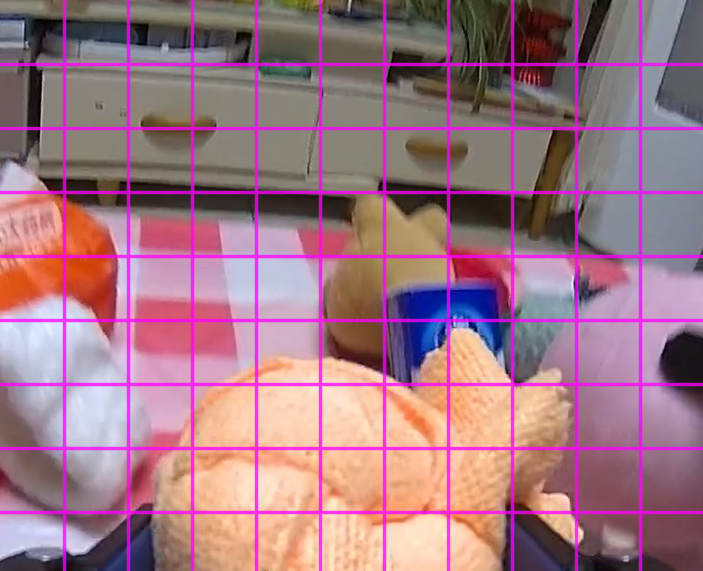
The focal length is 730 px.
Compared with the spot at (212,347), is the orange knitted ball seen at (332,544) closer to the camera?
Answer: Yes.
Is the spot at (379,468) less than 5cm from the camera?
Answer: No.
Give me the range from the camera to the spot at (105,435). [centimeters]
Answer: About 23.7cm.
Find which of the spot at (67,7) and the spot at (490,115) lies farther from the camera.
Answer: That's the spot at (490,115).
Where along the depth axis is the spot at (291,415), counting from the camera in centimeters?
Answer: Depth: 11.9cm.
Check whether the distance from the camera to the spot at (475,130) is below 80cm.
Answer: No.
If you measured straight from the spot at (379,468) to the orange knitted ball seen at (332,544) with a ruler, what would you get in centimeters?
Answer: 1.5cm
